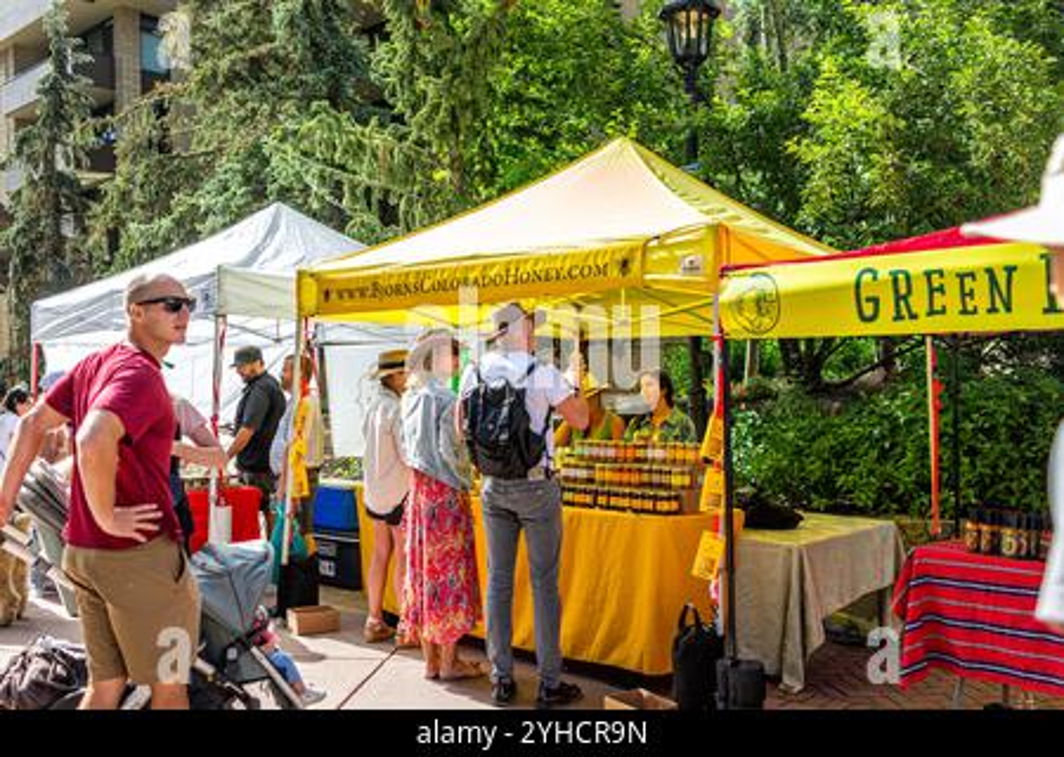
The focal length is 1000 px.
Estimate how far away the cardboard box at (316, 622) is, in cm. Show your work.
Edges: (287, 623), (340, 618)
Real size ≈ 35.5 cm
Size in the image = √((340 - 287)² + (623 - 618)²) = 53 px
Depth = focal length × real size / size in the image = 1000 × 35.5 / 53 = 669.8 cm
